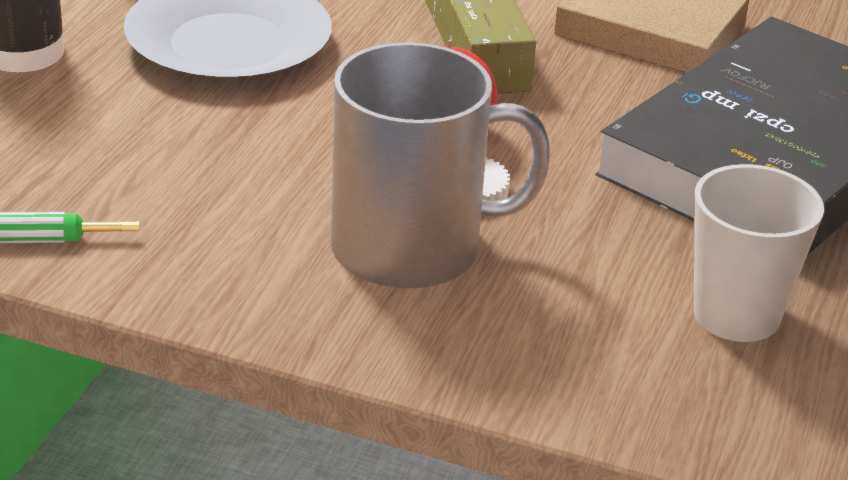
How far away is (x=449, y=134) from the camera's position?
36.59 inches

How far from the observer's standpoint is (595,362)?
0.938 m

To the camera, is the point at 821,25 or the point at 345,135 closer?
the point at 345,135

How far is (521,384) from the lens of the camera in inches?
36.22

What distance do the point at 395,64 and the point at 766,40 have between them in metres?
0.308

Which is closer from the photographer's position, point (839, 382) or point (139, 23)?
point (839, 382)

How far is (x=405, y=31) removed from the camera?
4.022ft

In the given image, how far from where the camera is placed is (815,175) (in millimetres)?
1040

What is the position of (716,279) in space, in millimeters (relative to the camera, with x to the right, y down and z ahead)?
(158, 21, 937)

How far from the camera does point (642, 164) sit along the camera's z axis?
1.061 meters

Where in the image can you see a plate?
[227,34]

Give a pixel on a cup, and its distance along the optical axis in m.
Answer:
(748,262), 0.918 m

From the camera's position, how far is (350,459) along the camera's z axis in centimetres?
215.9

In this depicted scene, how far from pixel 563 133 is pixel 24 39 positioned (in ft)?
1.175

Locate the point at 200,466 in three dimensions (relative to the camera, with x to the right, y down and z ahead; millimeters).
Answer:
(-274, 278, 2136)

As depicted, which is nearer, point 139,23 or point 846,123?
point 846,123

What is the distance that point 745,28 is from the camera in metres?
1.255

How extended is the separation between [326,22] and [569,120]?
0.186 metres

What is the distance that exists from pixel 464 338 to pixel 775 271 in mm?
171
